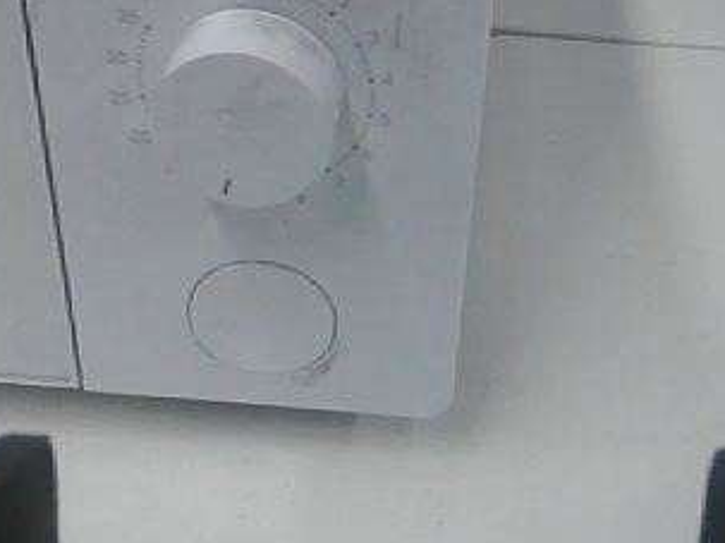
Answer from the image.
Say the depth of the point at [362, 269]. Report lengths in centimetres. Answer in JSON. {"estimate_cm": 27.0}
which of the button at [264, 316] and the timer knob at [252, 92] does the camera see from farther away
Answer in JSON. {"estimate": "button"}
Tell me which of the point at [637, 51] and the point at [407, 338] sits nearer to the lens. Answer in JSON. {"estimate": "point at [407, 338]"}
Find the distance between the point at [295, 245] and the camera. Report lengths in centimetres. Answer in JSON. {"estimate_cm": 26.7}
